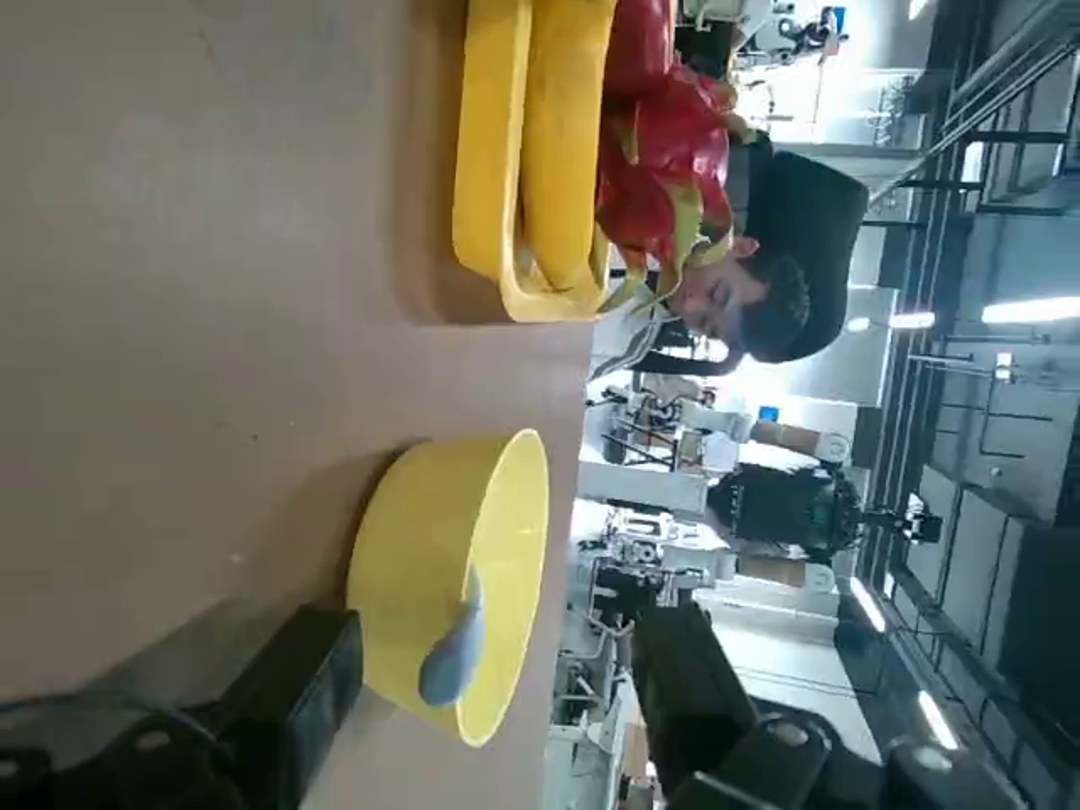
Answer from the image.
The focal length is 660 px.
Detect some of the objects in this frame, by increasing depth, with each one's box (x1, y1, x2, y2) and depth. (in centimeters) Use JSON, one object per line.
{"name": "yellow bowl", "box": [348, 430, 548, 748], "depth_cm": 21.1}
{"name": "yellow basket", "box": [452, 0, 614, 322], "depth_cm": 25.7}
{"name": "yellow banana", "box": [521, 0, 616, 290], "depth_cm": 26.5}
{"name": "black office chair", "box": [633, 138, 869, 376], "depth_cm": 114.8}

